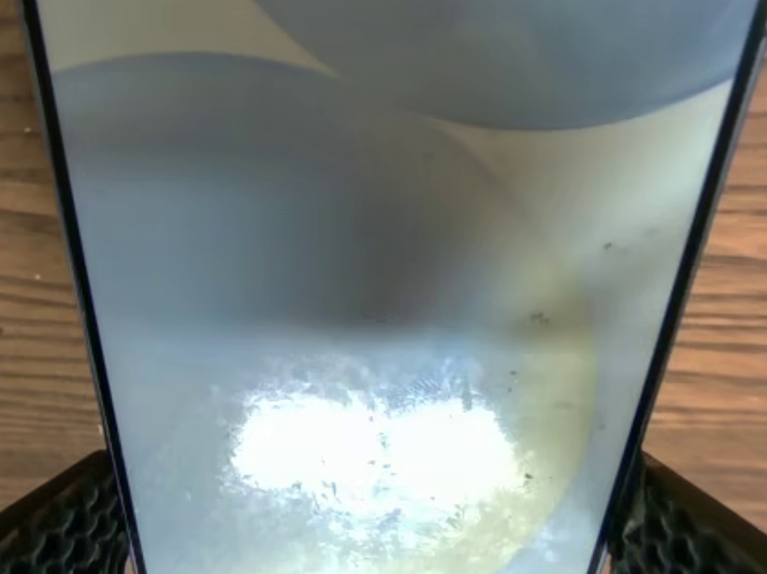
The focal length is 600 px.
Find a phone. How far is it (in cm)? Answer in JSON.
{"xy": [393, 136], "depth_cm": 6.4}
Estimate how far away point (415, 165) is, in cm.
6.5
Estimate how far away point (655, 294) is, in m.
0.07
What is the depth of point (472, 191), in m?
0.07
